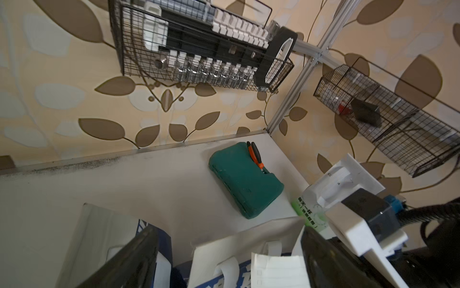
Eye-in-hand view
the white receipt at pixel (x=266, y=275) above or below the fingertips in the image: below
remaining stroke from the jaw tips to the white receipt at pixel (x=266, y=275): 0.03 metres
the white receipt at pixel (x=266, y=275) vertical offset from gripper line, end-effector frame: 0.10 metres down
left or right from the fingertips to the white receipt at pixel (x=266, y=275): right
